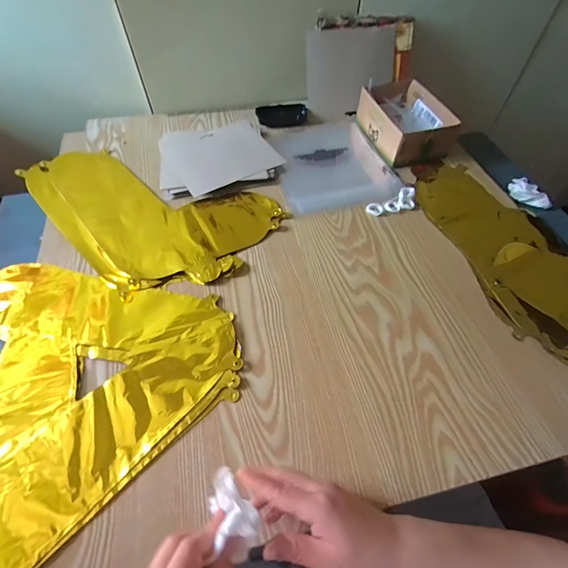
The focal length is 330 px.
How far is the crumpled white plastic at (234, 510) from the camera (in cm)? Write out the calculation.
Edges: (225, 466), (216, 555)
Physical span: about 7.4 cm
Span in the image = sqrt((225 - 216)^2 + (555 - 466)^2) = 89 px
Distance from the camera = focal length * physical span / span in the image = 330 * 7.4 / 89 = 27.4 cm
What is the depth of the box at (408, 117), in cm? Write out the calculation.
Edges: (356, 121), (461, 122)
Physical span: about 21.2 cm
Span in the image = sqrt((461 - 356)^2 + (122 - 121)^2) = 105 px
Distance from the camera = focal length * physical span / span in the image = 330 * 21.2 / 105 = 66.6 cm
